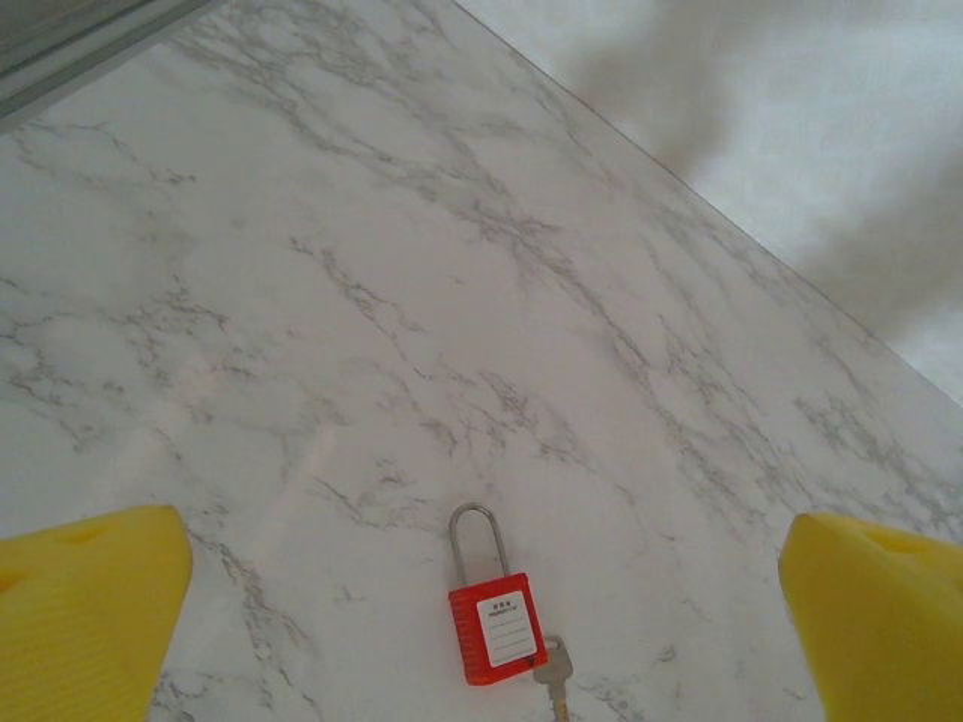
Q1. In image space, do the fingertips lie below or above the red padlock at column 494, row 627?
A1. In the image, the fingertips are above the red padlock at column 494, row 627.

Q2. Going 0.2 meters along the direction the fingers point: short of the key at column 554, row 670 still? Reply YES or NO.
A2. NO

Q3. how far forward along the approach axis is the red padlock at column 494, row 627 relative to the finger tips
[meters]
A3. Around 0.117 meters to go.

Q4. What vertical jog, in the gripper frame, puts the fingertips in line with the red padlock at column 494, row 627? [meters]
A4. It's 0.184 meters down in the gripper's frame.

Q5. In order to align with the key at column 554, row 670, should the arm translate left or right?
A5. I'm going with right.

